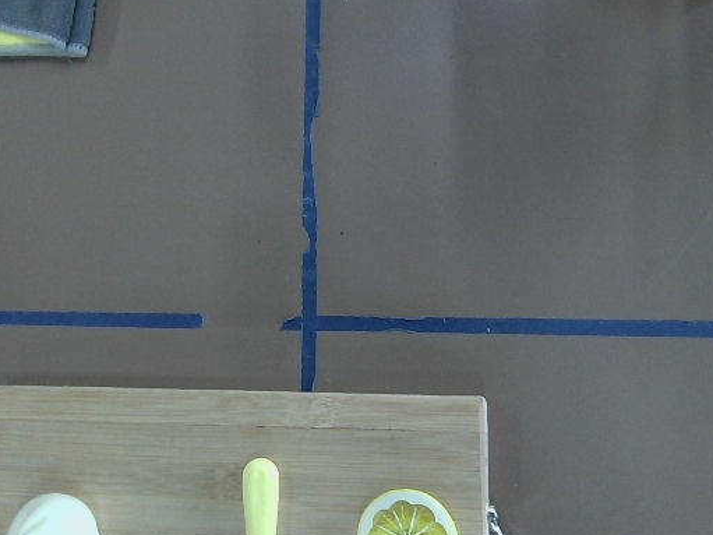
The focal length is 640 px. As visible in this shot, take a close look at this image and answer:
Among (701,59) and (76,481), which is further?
(76,481)

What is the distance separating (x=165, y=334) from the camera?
1.426 ft

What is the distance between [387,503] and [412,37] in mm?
286

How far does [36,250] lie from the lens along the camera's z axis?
0.452 metres

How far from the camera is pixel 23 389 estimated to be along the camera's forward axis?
1.432 feet

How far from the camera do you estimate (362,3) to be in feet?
1.344

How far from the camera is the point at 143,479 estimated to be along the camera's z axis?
41.9 cm

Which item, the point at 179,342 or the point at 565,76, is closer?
the point at 565,76

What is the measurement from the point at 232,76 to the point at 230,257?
12.0 centimetres

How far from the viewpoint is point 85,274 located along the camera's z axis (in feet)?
1.460

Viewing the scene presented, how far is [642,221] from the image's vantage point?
0.379m

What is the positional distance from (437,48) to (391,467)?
10.22 inches

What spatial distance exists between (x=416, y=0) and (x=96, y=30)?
219 millimetres

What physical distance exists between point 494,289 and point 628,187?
0.100m

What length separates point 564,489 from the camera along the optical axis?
0.388 m

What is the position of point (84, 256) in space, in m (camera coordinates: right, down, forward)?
(-0.185, -0.008, 0.445)

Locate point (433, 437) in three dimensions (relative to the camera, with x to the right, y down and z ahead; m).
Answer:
(0.046, 0.101, 0.386)

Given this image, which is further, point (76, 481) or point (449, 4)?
point (76, 481)

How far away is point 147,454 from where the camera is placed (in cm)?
41.9

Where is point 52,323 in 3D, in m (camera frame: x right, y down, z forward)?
(-0.208, 0.038, 0.450)

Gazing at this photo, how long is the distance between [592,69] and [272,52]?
20.2 centimetres
